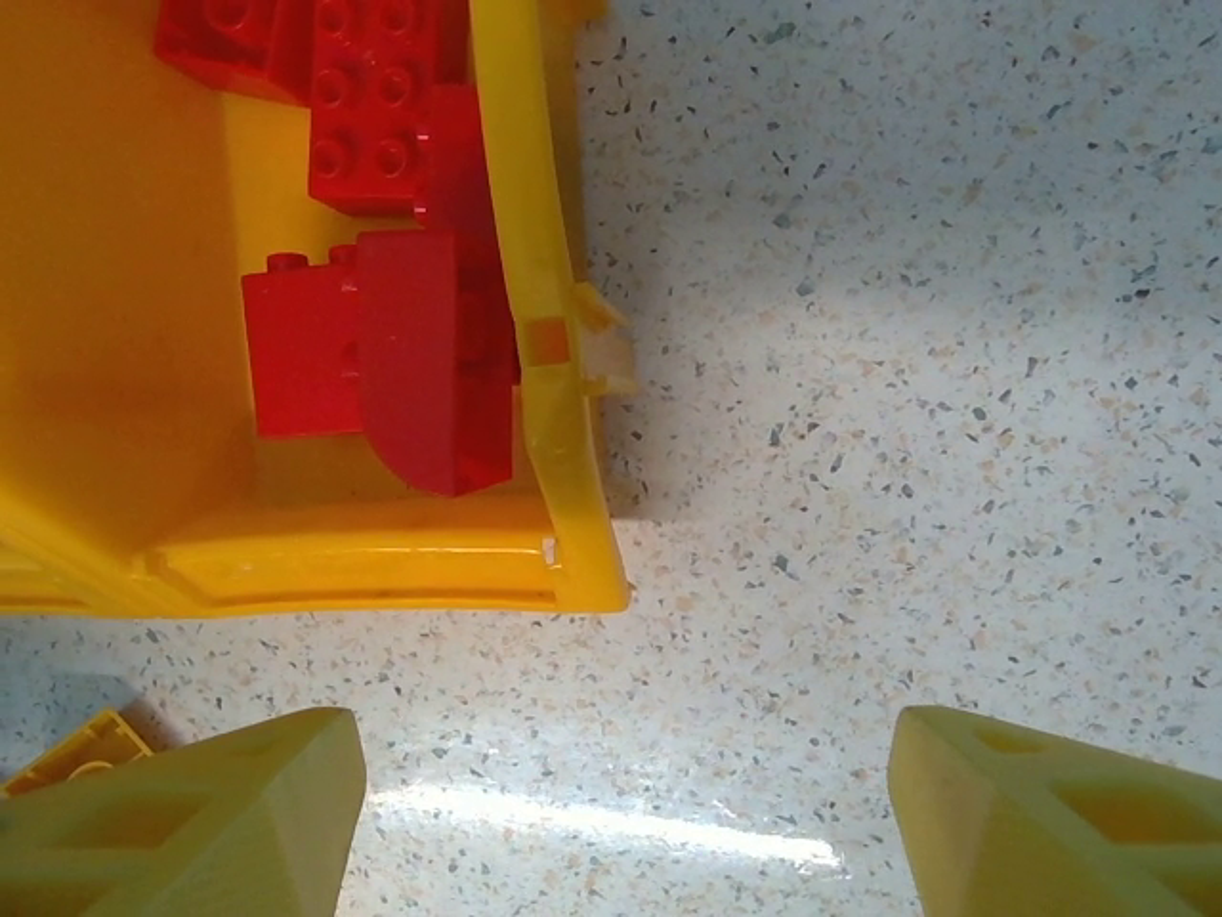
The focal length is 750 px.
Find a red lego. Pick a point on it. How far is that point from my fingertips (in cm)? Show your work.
Where the fingertips would meet: at (624, 743), depth ~ 9.3 cm
Red lego: at (239, 46), depth ~ 18.0 cm
Ahead = object depth - fingertip depth = 18.0 - 9.3 = 8.7 cm
Right of the fingertips ~ -9.2 cm
Down from the fingertips ~ -13.7 cm
Distance = sqrt(ahead**2 + right**2 + down**2) = sqrt(8.7**2 + (-9.2)**2 + (-13.7)**2) = 18.7 cm
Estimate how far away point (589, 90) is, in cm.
18.7
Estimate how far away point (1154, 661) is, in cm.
17.4
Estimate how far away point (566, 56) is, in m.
0.183
